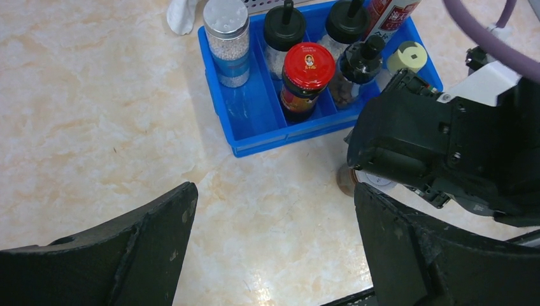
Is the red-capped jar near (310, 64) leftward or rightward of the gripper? right
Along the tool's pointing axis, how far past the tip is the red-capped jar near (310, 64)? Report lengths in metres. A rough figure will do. 0.23 metres
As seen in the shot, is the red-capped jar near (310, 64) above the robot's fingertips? yes
